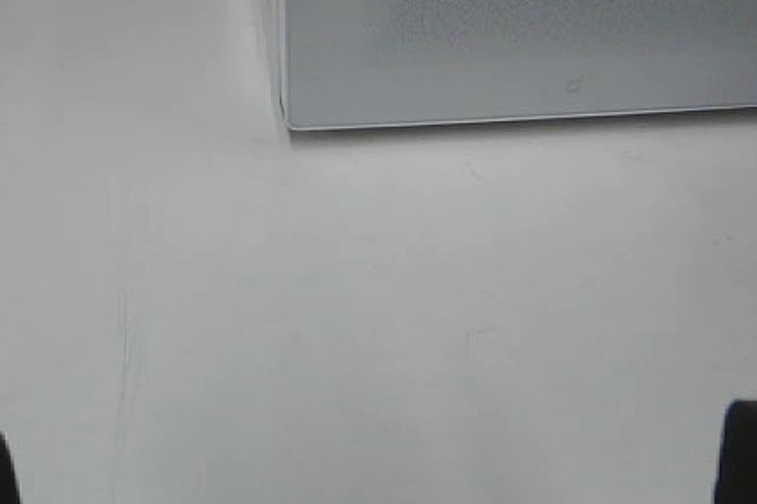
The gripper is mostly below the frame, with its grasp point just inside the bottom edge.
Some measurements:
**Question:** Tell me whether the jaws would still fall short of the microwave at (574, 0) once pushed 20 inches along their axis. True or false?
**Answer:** False

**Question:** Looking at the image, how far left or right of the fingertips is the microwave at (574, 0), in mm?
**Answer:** 117 millimetres to the right

